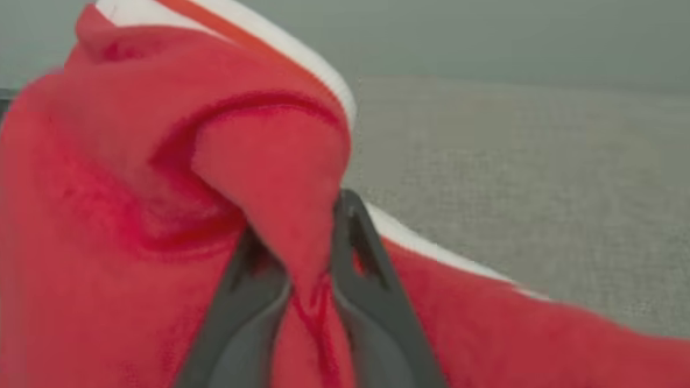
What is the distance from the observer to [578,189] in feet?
0.818

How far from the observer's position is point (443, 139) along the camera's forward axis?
27.9 cm

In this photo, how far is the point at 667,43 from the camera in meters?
0.526

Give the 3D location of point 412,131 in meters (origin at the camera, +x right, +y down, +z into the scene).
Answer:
(0.033, -0.031, 0.286)

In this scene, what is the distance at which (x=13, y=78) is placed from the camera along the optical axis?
72.2 centimetres

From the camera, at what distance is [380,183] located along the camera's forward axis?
256mm

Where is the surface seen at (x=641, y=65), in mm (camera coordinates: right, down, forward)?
(274, -119, 549)

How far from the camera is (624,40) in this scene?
53.2 cm

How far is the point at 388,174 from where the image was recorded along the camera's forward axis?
26.1 centimetres

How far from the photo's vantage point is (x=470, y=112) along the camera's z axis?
295 millimetres

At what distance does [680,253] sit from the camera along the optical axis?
0.223 m

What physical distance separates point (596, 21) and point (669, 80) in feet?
0.322

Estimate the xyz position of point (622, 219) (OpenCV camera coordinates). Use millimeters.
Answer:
(109, 10, 235)

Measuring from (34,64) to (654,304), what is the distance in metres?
0.730
